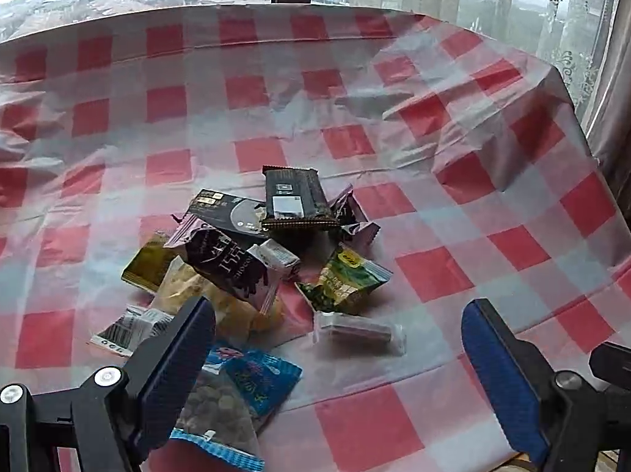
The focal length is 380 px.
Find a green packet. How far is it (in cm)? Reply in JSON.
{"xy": [348, 275], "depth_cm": 29.4}
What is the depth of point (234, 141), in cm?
45.3
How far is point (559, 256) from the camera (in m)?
0.353
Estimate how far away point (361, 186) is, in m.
0.422
